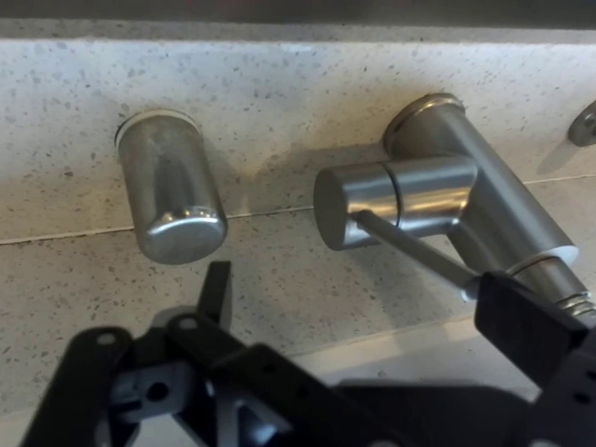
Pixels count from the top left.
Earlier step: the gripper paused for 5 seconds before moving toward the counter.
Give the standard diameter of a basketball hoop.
A standard basketball hoop is 18 inches, or about 46 centimetres, in diameter.
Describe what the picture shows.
A black robot gripper reaches toward a brushed metal faucet with a thin lever, next to a metal cylinder on a pale speckled counter.
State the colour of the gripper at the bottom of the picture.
Black
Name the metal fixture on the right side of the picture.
A faucet
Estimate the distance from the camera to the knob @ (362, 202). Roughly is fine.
around 229 millimeters
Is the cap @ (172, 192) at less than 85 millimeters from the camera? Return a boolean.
false
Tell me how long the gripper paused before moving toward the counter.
The gripper paused for 5 seconds.
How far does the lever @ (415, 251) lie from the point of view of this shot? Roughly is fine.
around 189 millimeters
